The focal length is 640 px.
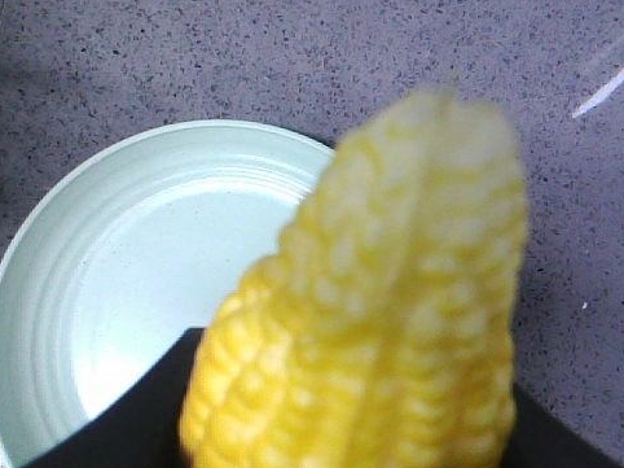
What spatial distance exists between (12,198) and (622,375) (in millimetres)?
308

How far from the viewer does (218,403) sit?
8.2 centimetres

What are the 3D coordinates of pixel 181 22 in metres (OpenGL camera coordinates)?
(-0.067, 0.109, -0.332)

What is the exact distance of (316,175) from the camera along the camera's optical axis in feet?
0.99

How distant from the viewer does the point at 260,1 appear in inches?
13.21

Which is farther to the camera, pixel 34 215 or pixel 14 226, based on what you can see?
pixel 14 226

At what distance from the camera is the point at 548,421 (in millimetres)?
86

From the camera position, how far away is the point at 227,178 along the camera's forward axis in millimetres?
304

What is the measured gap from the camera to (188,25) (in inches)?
13.05

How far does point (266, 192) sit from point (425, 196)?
236 millimetres

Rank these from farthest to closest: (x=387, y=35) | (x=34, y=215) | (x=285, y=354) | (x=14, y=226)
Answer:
(x=387, y=35) > (x=14, y=226) > (x=34, y=215) > (x=285, y=354)

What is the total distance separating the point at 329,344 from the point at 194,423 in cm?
2.5

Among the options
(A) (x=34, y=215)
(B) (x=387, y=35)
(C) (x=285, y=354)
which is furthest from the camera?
(B) (x=387, y=35)

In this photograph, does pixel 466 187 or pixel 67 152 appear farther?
pixel 67 152

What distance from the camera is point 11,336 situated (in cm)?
28.4

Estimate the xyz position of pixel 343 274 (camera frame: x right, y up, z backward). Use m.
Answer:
(0.004, -0.004, -0.071)

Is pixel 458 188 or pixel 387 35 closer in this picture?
pixel 458 188

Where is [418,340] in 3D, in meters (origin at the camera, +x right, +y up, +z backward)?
(0.012, -0.011, -0.069)

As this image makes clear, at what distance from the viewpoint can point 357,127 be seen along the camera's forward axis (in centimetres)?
32.7

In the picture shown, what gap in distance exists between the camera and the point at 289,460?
73mm

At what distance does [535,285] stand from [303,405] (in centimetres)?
27.3

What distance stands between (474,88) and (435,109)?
272 millimetres
